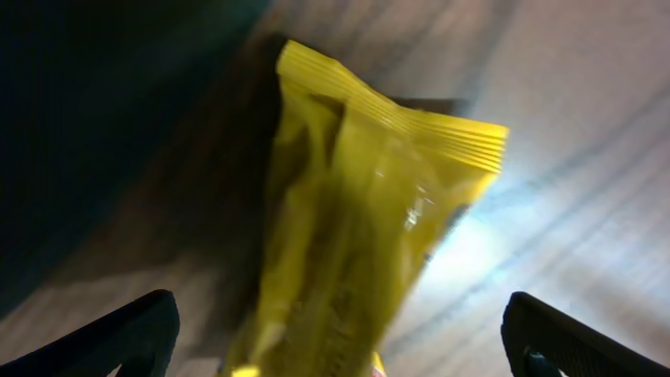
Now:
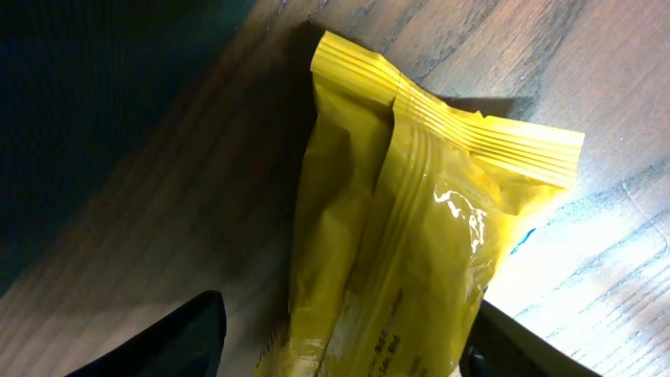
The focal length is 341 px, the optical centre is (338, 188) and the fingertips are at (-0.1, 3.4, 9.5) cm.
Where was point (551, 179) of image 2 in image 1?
[479, 164]
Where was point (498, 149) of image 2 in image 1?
[436, 139]
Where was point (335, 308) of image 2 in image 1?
[299, 275]
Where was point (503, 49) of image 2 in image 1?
[443, 58]
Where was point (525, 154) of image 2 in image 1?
[458, 143]
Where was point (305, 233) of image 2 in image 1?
[273, 209]
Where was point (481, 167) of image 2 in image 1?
[421, 153]
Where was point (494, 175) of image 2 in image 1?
[432, 160]
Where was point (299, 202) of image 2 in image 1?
[268, 185]
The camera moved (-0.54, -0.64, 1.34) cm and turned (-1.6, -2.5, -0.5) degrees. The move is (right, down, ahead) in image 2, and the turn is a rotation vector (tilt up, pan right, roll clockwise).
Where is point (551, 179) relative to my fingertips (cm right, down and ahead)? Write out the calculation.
Match in image 1: (479, 164)
Lens distortion: small
With the camera's turn undone = (479, 164) rotated by (1.6, 2.5, 0.5) degrees = (497, 155)
Shift in x = 497 - 551 = -54 px
Pixels from centre = 497 - 338 = 159 px
Depth = (focal length × move right - pixels from centre × move ahead) / shift = (341 × (-0.54) - 159 × 1.34) / (-54) = (-184.14 - 213.06) / (-54) = -397.2 / (-54) = 7.4 cm
Right of the camera = (x - centre x) × depth / focal length = (551 - 338) × 7.4 / 341 = 4.6 cm
Down from the camera = (y - centre y) × depth / focal length = (179 - 188) × 7.4 / 341 = -0.2 cm
Offset = (right, down, depth) - fingertips = (4.6, -0.2, 7.4) - (-0.1, 3.4, 9.5) = (4.7, -3.6, -2.1) cm
Between the fingers? no
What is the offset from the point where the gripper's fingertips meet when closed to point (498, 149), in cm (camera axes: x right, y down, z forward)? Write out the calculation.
Match in image 1: (436, 139)
Lens distortion: small
With the camera's turn undone = (436, 139) rotated by (1.6, 2.5, 0.5) degrees = (453, 129)
Shift in x = 453 - 498 = -45 px
Pixels from centre = 453 - 338 = 115 px
Depth = (focal length × move right - pixels from centre × move ahead) / shift = (341 × (-0.54) - 115 × 1.34) / (-45) = (-184.14 - 154.1) / (-45) = -338.24 / (-45) = 7.5 cm
Right of the camera = (x - centre x) × depth / focal length = (498 - 338) × 7.5 / 341 = 3.5 cm
Down from the camera = (y - centre y) × depth / focal length = (149 - 188) × 7.5 / 341 = -0.9 cm
Offset = (right, down, depth) - fingertips = (3.5, -0.9, 7.5) - (-0.1, 3.4, 9.5) = (3.6, -4.3, -2.0) cm
Between the fingers? no
